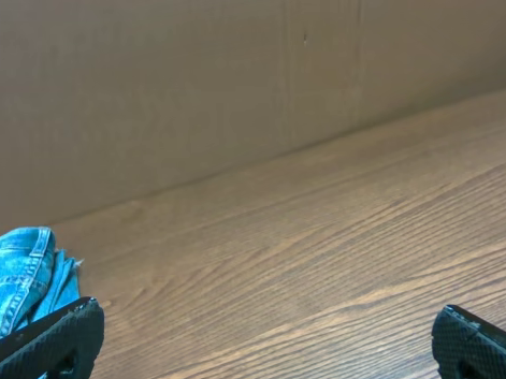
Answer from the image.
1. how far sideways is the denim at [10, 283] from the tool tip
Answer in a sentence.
Taken left-right from the claw, the denim at [10, 283] is located 257 mm left.
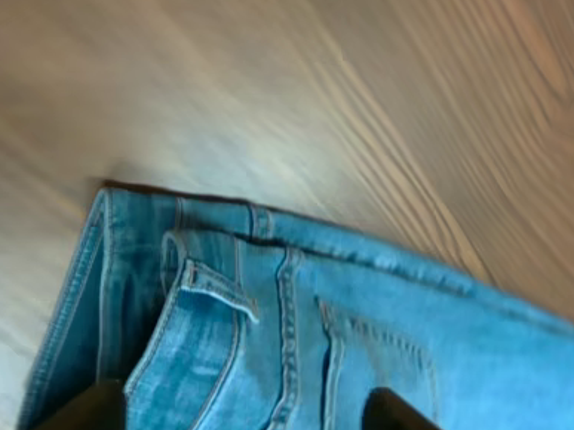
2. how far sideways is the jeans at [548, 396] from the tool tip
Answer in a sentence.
Taken left-right from the claw, the jeans at [548, 396] is located 249 mm right.
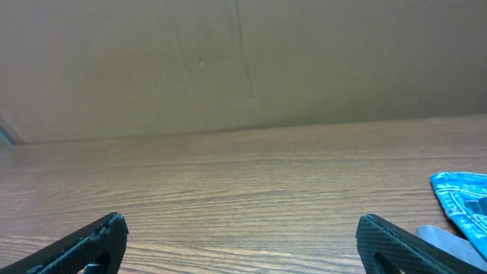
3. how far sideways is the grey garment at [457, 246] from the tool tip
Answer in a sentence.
Taken left-right from the claw, the grey garment at [457, 246] is located 208 mm right.
